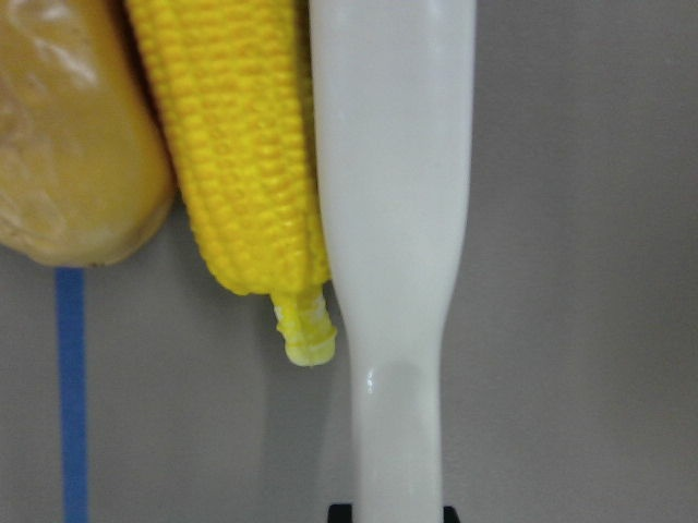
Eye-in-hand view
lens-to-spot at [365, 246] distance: 12 centimeters
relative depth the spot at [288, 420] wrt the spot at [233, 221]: 5 centimeters
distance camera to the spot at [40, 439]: 19 centimeters
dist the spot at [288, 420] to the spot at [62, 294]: 9 centimeters
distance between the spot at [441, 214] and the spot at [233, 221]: 6 centimeters
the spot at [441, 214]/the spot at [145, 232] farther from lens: the spot at [145, 232]
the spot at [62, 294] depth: 18 centimeters
